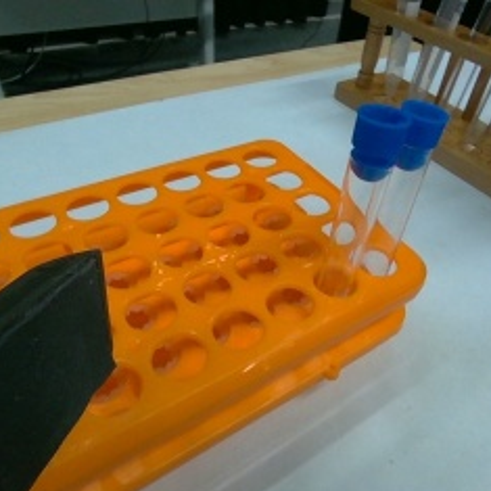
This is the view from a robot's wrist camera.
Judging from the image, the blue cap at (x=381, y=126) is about 0.02 meters long.
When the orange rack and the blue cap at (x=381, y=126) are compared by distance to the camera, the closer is the blue cap.
